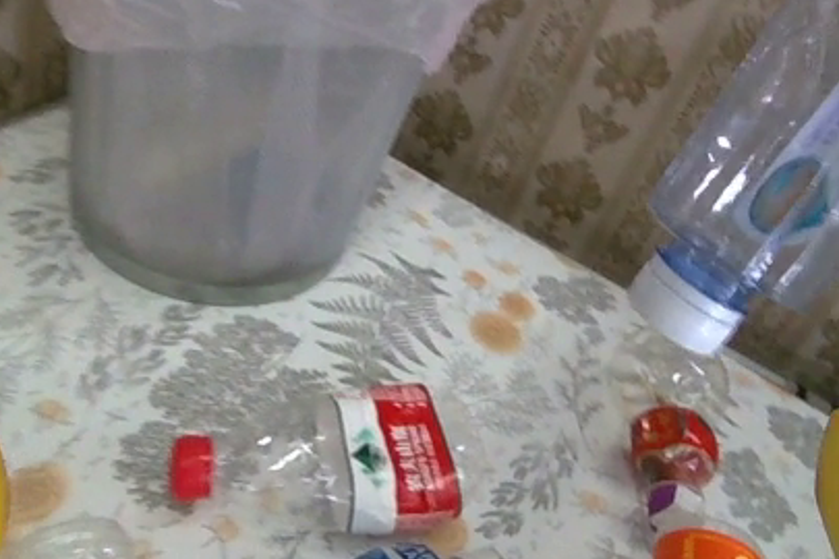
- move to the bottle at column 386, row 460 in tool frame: 5 millimetres left, 265 millimetres down, 253 millimetres forward.
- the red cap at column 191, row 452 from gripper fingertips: 345 millimetres.
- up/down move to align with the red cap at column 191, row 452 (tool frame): 236 millimetres down.
